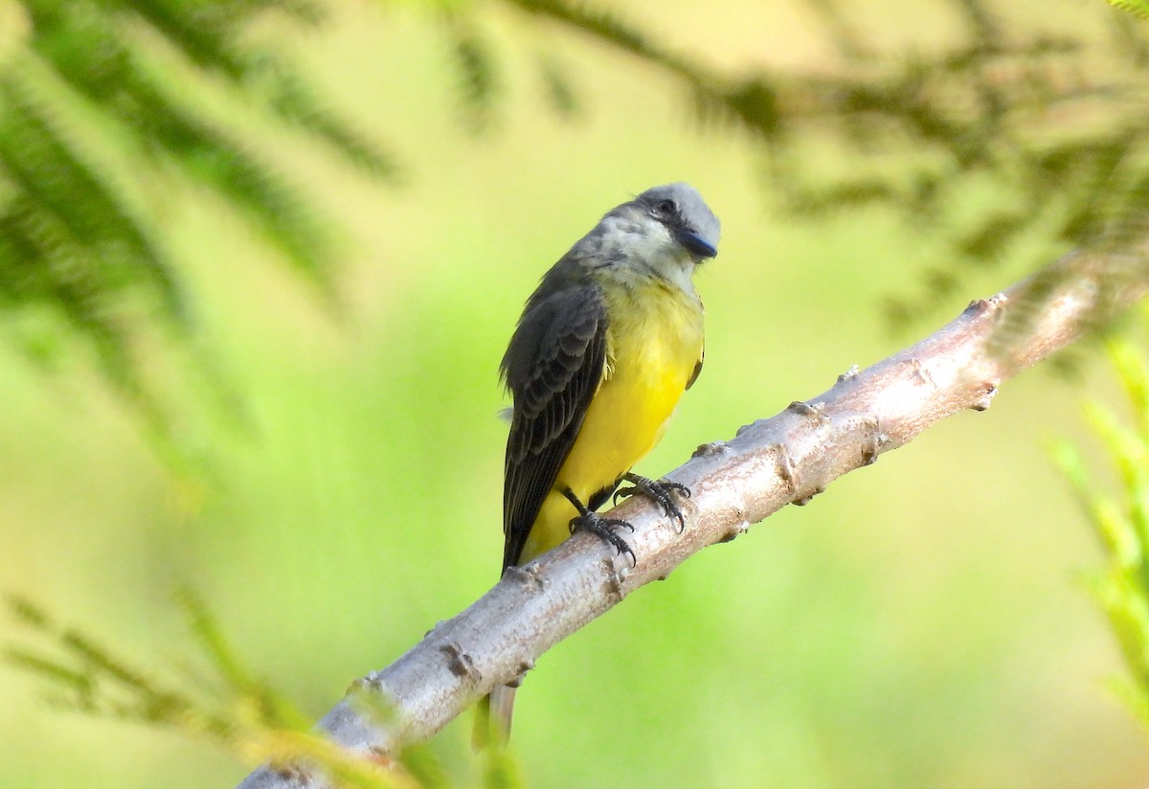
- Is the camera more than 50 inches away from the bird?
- No.
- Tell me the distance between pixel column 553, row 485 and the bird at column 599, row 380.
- 1.7 inches.
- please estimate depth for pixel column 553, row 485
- 22.8 inches.
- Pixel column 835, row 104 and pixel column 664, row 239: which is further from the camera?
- Pixel column 664, row 239.
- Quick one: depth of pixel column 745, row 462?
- 17.4 inches.
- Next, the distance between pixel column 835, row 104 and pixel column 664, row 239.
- 10.6 inches.
